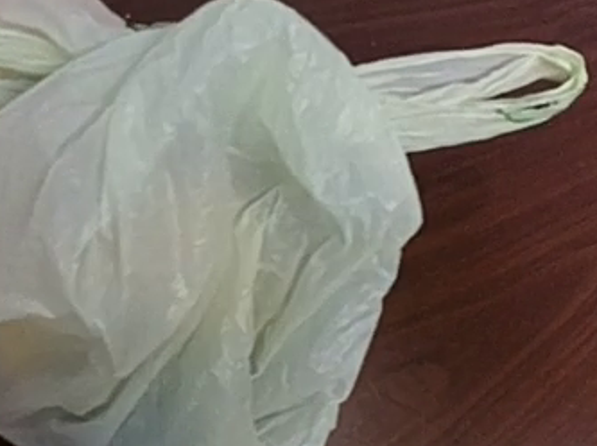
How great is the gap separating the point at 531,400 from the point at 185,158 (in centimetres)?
23.5

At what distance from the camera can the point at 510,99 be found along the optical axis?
281 millimetres

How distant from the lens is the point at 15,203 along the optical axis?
17.1 cm

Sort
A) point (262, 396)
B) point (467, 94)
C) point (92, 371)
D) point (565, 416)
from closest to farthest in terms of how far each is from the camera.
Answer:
point (92, 371) < point (262, 396) < point (467, 94) < point (565, 416)

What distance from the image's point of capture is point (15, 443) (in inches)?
8.93

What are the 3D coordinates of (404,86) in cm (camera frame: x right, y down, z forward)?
(4.8, -6.2, 26.7)

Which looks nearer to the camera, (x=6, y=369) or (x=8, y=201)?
(x=8, y=201)

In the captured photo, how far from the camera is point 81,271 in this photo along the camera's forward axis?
16.9cm

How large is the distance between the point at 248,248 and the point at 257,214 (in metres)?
0.014

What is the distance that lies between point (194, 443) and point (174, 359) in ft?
0.117

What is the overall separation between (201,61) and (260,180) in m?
0.054

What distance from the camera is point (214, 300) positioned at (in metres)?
0.212

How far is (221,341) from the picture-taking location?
0.214 m

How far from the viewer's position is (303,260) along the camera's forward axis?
0.240 metres

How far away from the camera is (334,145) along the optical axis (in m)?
0.223

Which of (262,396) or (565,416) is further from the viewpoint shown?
(565,416)

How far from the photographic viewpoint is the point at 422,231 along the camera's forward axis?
34.8 cm

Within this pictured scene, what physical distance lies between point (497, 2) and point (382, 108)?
312 millimetres

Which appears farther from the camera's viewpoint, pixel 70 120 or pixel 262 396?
pixel 262 396

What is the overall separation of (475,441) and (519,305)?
8.8 centimetres

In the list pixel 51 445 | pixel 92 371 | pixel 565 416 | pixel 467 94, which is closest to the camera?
pixel 92 371

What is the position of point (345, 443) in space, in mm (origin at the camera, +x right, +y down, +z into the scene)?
(22, 107, 280)

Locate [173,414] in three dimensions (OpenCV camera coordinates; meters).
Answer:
(-0.046, 0.069, 0.207)
